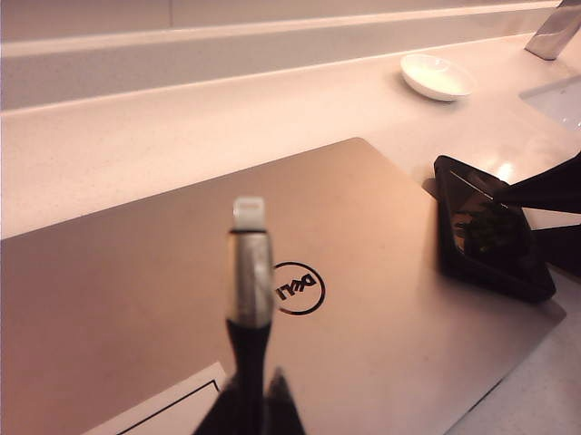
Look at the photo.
Point (297,223) and point (96,285): which is further from the camera?
Point (297,223), it's more distant.
Estimate how far from the lens point (536,100) is. Give it in cm. Roughly is fine.
Estimated at 59 cm.
Please report the distance between the lens and point (541,204). Give it in cm. Roughly is fine.
I'd say 32 cm.
Camera-to-point (240,391) range in cm? Roughly is fine.
Maybe 9 cm.
How far does point (423,207) lie from the point of view of this shot in cm? Roughly is fine.
About 34 cm from the camera.
Checking: how far is point (325,111) from my camera right now in cm? Roughly is fine.
Around 46 cm.
